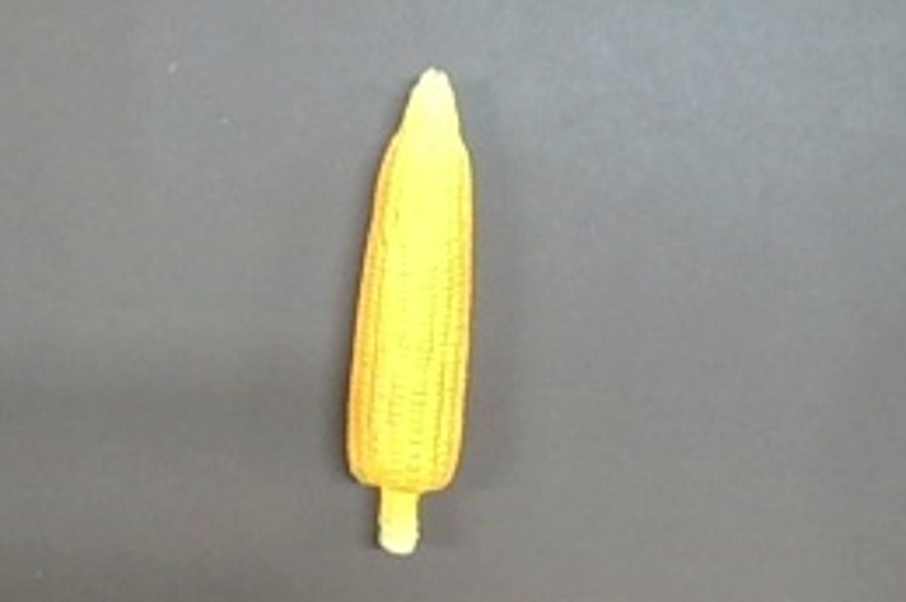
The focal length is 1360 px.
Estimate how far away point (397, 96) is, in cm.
59.7
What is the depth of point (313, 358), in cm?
61.9
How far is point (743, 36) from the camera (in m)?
0.593
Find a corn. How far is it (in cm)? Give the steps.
Pixel: (411, 309)
Edges: (393, 550), (436, 73)
Apparent size = √((436 − 393)² + (550 − 73)²) = 479 px
True size ≈ 21.2 cm
Distance = focal length × true size ÷ apparent size = 1360 × 21.2 ÷ 479 = 60.2 cm
